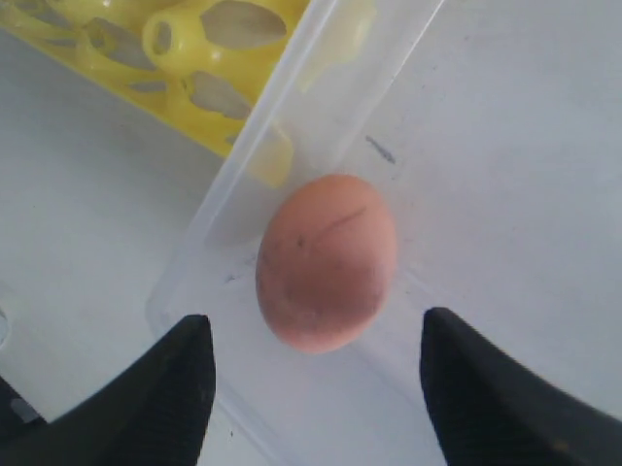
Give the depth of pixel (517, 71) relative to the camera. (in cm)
~15.2 centimeters
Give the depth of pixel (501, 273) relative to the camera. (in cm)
~16.2 centimeters
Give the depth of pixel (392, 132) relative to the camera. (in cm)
~17.2 centimeters
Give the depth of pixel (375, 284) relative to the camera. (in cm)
~14.4 centimeters
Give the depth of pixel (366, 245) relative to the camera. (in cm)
~14.4 centimeters
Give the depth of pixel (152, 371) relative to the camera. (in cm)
~8.9 centimeters
